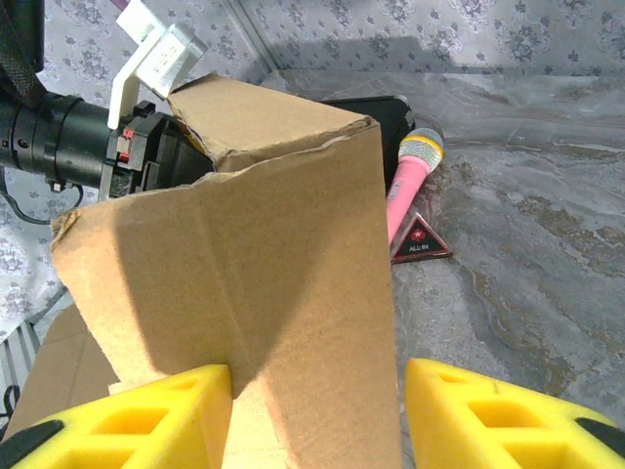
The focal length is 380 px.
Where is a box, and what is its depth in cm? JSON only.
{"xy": [252, 269], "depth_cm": 8.2}
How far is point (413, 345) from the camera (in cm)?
35.5
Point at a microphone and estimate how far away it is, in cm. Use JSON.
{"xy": [422, 146], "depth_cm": 43.6}
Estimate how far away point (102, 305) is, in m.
0.082
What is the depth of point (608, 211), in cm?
34.4
